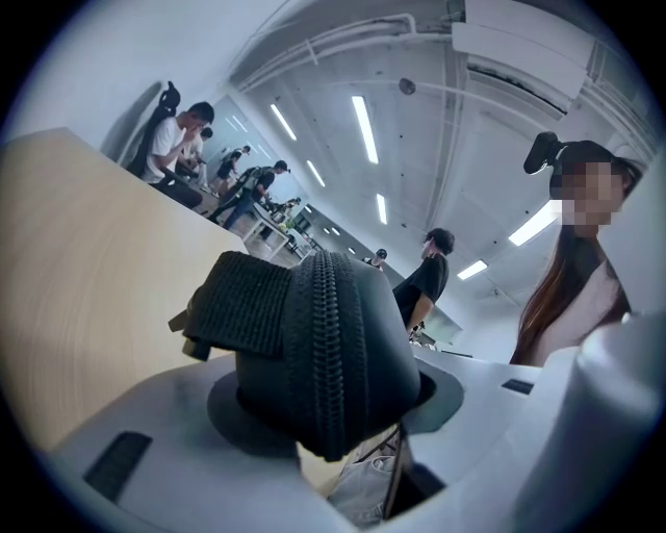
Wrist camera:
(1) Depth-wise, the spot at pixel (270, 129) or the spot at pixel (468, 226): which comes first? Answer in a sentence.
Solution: Between the spot at pixel (270, 129) and the spot at pixel (468, 226), the one that comes first in depth is the spot at pixel (468, 226).
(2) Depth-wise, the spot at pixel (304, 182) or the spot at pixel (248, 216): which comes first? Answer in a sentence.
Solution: Between the spot at pixel (304, 182) and the spot at pixel (248, 216), the one that comes first in depth is the spot at pixel (248, 216).
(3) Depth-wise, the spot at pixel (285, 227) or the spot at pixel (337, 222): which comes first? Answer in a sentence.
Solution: Between the spot at pixel (285, 227) and the spot at pixel (337, 222), the one that comes first in depth is the spot at pixel (285, 227).
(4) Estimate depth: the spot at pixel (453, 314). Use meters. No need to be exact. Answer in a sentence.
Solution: In camera coordinates, the spot at pixel (453, 314) has a depth of 3.9 m.
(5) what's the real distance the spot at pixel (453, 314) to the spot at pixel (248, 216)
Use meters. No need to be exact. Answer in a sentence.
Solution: Between the spot at pixel (453, 314) and the spot at pixel (248, 216), the distance is 6.8 m.
